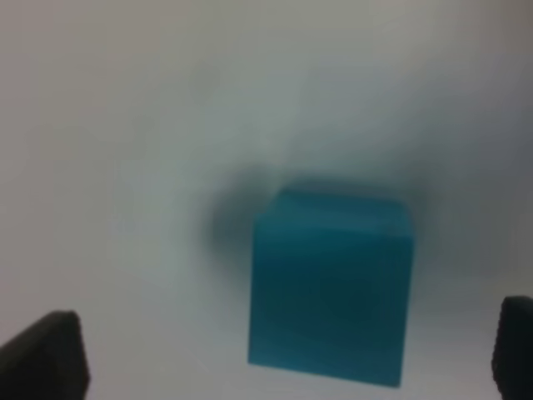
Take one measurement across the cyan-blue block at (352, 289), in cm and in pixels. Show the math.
True size ≈ 3.9 cm
Edges: (252, 279), (408, 295)
Size in pixels = √((408 − 252)² + (295 − 279)²) = 157 px
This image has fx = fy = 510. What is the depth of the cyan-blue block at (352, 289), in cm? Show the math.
Depth = focal length × true size ÷ size in pixels = 510 × 3.9 ÷ 157 = 12.7 cm
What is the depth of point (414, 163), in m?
0.16
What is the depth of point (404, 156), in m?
0.16
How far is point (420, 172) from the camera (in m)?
0.16
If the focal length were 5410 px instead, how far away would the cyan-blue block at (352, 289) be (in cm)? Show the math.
Depth = focal length × true size ÷ size in pixels = 5410 × 3.9 ÷ 157 = 134.4 cm
